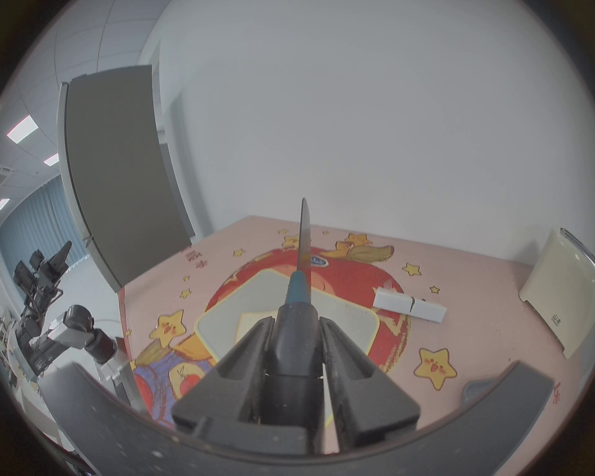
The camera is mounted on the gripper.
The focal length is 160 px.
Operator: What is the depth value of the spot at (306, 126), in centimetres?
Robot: Approx. 40.6 cm
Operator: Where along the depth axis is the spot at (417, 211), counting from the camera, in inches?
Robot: Approx. 13.8 in
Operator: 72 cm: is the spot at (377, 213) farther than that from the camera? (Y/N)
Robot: N
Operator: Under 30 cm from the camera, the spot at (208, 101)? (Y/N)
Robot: N
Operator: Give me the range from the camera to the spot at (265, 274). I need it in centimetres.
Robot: Approx. 34.6 cm
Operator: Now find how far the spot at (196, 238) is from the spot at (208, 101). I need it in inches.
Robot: Approx. 42.5 in
